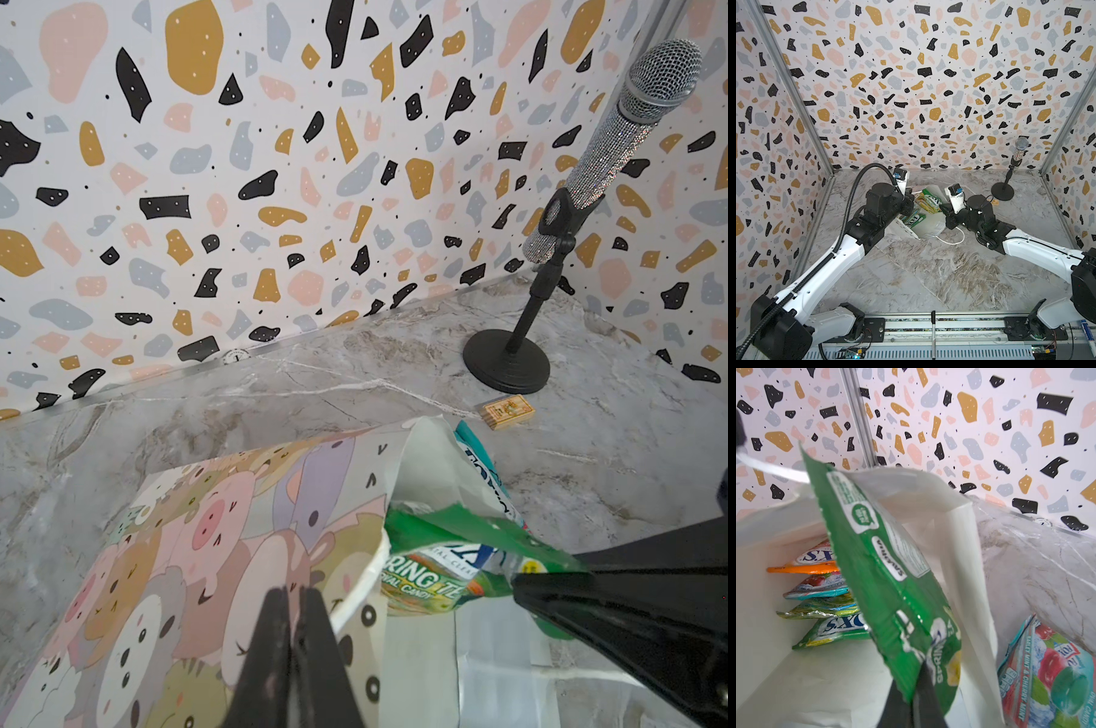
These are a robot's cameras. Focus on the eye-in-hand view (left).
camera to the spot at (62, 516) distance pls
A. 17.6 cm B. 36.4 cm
B
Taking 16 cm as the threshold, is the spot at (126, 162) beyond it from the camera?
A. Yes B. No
A
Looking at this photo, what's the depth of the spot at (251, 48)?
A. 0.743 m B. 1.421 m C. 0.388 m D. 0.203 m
C
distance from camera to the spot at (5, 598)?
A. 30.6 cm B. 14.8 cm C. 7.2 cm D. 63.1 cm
A
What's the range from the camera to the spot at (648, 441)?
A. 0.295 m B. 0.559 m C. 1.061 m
B
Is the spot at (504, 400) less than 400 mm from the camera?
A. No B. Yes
A
